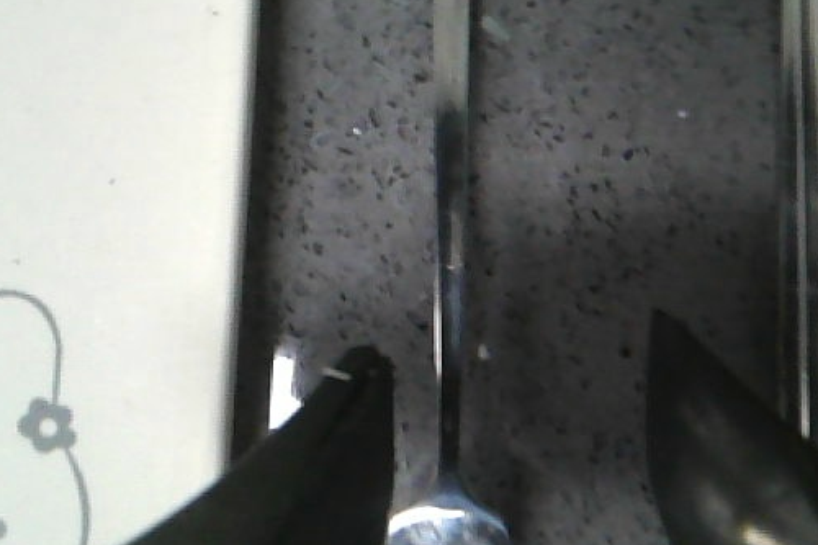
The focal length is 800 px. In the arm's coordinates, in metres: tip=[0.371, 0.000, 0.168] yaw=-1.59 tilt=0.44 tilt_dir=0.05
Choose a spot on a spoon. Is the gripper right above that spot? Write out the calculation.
Spoon: pixel (445, 542)
Going straight down, the gripper lands at: (535, 350)
Gap right in the picture: about -0.019 m
Gap up in the picture: about -0.037 m
Picture right, in the arm's axes = (cos(yaw), sin(yaw)) = (cos(-1.59), sin(-1.59)) = (-0.019, -1.000)
Picture up, in the arm's axes = (-sin(yaw), cos(yaw)) = (1.000, -0.019)
Move = gap right * picture right + gap up * picture up = -0.019 * (-0.019, -1.000) + (-0.037) * (1.000, -0.019) = (-0.037, 0.020) m
Goal = tip + move = (0.371, 0.000) + (-0.037, 0.020) = (0.334, 0.020) m
Distance to move = sqrt((-0.037)^2 + 0.020^2) = 0.042 m
Lined up (within 0.02 m)? 0.042 >= 0.02, so no
